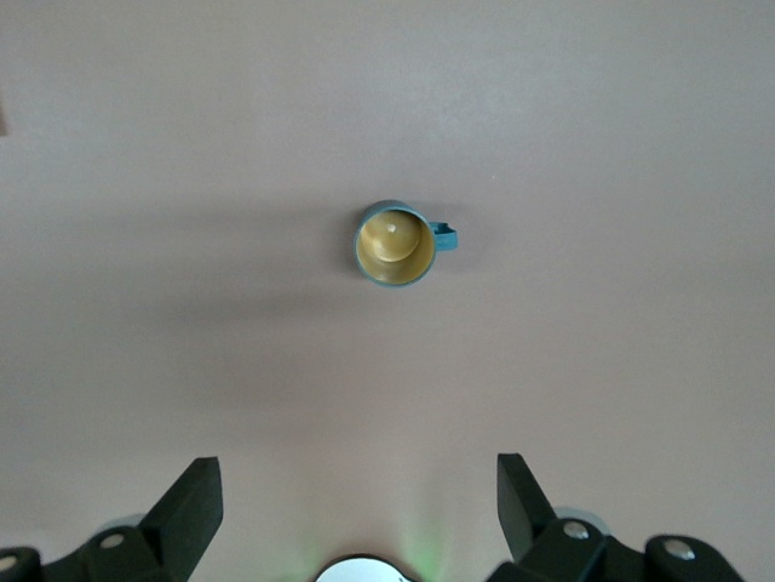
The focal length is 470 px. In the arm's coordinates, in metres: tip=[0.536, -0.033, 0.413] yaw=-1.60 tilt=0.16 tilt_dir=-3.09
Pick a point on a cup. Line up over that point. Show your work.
Cup: pixel (396, 245)
Going straight down, the gripper lands at: (372, 250)
Error right in the picture ≈ 0.028 m
Error up in the picture ≈ 0.006 m
Picture right, in the arm's axes = (cos(yaw), sin(yaw)) = (cos(-1.60), sin(-1.60)) = (-0.029, -1.000)
Picture up, in the arm's axes = (-sin(yaw), cos(yaw)) = (1.000, -0.029)
Move = error right × picture right + error up × picture up = 0.028 × (-0.029, -1.000) + 0.006 × (1.000, -0.029) = (0.005, -0.028) m
Goal = tip + move = (0.536, -0.033) + (0.005, -0.028) = (0.541, -0.061) m
Length of the move = √(0.005² + (-0.028)²) = 0.028 m
Lined up to begin with (within 0.02 m)? 0.028 ≥ 0.02, so no
